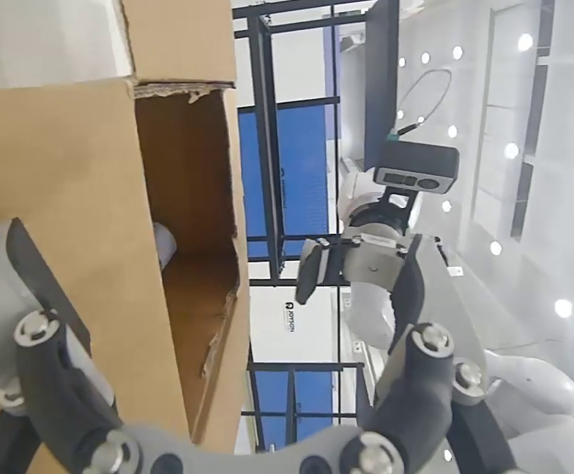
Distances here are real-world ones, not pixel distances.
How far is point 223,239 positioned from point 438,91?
6.700 m

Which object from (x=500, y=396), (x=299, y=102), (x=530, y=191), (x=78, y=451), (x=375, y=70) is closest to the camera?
(x=78, y=451)

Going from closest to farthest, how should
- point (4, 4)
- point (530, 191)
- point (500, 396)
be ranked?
point (4, 4) < point (500, 396) < point (530, 191)

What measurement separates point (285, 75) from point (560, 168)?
13.467ft

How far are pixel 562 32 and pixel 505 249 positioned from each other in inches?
116.04

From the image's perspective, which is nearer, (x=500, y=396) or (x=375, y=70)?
(x=500, y=396)

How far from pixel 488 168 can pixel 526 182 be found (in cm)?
58.0

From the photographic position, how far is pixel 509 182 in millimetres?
5333

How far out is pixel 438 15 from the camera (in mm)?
5603

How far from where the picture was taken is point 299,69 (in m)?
2.912

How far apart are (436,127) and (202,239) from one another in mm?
6549

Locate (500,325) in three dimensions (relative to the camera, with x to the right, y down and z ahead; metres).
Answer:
(3.083, 1.280, 5.402)

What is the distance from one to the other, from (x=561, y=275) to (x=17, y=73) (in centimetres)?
626.8

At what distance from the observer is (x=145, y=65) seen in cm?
14.3

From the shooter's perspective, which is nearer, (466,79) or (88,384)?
(88,384)

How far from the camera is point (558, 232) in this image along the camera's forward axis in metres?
5.022

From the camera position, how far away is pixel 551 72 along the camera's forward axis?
4.714 m

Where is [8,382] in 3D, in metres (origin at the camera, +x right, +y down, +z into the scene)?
(-0.067, 0.035, 0.076)

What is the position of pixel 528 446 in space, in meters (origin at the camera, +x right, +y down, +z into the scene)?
(0.311, 0.270, 0.475)

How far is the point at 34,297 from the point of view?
8.0 cm

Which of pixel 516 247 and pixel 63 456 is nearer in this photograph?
pixel 63 456

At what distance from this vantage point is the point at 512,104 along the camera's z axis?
5.199 m

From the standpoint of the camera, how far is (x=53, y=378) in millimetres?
68
